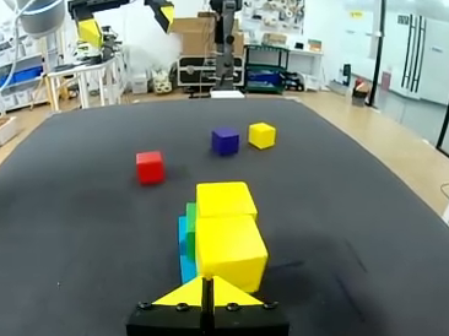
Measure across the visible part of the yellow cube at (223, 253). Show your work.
Physical size ≈ 3.1 cm
Opposite edges: (196, 253), (266, 253)
Apparent size = 266 - 196 = 70 px
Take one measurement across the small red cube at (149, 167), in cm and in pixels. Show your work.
Physical size ≈ 3.8 cm
Opposite edges: (148, 153), (152, 183)
Apparent size = √((152 - 148)² + (183 - 153)²) = 30 px
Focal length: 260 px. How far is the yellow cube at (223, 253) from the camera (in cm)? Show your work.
Depth = focal length × physical size / apparent size = 260 × 3.1 / 70 = 11.5 cm
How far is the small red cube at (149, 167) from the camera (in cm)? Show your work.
Depth = focal length × physical size / apparent size = 260 × 3.8 / 30 = 32.9 cm
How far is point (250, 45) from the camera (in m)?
3.595
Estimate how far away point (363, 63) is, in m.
3.683
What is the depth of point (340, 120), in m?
2.869
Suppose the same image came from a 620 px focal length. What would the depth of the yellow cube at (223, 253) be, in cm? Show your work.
Depth = focal length × physical size / apparent size = 620 × 3.1 / 70 = 27.5 cm
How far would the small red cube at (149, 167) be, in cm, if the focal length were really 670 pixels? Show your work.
Depth = focal length × physical size / apparent size = 670 × 3.8 / 30 = 84.9 cm
